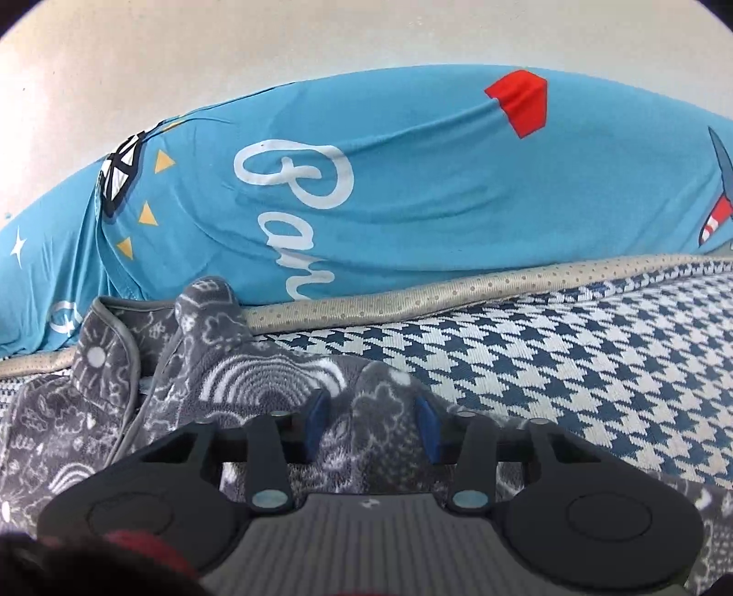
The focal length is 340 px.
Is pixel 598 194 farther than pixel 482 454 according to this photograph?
Yes

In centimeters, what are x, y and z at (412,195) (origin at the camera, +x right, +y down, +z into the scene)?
(3.0, -8.4, 22.1)

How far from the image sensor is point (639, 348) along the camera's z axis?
167mm

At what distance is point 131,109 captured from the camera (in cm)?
25.0

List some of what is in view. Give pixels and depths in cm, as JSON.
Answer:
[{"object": "pale wall", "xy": [275, 46], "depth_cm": 23.5}]

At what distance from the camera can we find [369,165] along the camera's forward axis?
0.703 ft

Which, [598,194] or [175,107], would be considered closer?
[598,194]

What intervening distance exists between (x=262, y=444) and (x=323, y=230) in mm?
180

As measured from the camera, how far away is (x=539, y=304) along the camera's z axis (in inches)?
8.54

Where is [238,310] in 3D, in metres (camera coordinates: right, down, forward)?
(-0.083, -0.005, 0.207)

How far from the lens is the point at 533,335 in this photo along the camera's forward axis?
195 millimetres

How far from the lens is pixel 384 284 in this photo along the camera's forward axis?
24.2cm

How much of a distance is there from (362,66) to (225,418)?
30.5cm

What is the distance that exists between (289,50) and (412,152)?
0.570 feet

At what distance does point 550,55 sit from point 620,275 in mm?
232

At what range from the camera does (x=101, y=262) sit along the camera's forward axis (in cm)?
22.9

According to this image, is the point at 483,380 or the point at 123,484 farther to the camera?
the point at 483,380

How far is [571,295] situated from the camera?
0.218 metres
